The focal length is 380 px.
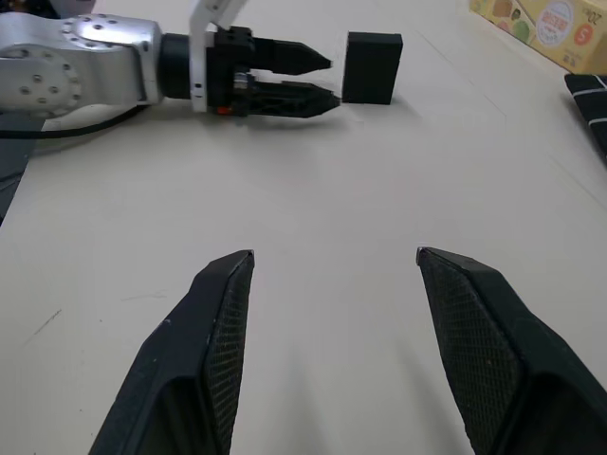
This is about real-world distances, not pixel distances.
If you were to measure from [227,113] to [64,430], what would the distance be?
0.765ft

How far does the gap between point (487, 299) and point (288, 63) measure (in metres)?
0.284

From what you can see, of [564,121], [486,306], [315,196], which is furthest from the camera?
[564,121]

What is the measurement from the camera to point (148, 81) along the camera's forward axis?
276mm

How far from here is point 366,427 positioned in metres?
0.156

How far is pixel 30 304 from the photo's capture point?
0.626ft

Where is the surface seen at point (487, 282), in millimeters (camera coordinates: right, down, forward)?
(38, 11, 74)

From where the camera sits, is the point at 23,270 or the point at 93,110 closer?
the point at 23,270

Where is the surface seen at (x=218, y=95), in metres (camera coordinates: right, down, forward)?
(-0.061, -0.100, 0.283)

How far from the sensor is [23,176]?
0.255 meters

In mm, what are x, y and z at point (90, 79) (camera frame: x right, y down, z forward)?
(-146, -104, 261)

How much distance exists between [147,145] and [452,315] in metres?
0.260

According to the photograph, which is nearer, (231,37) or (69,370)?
(69,370)

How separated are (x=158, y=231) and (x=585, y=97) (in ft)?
1.173

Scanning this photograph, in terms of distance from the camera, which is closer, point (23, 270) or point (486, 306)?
point (486, 306)

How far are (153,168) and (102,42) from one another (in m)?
0.092

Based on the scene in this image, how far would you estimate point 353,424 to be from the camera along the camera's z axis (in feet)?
0.516

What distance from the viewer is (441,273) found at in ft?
0.293

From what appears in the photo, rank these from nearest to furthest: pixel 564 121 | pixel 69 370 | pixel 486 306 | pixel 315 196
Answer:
pixel 486 306
pixel 69 370
pixel 315 196
pixel 564 121

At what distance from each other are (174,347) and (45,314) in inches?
6.55

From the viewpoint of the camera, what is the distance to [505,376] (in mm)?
61

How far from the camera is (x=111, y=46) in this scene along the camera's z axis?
256mm

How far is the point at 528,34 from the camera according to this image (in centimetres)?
42.0
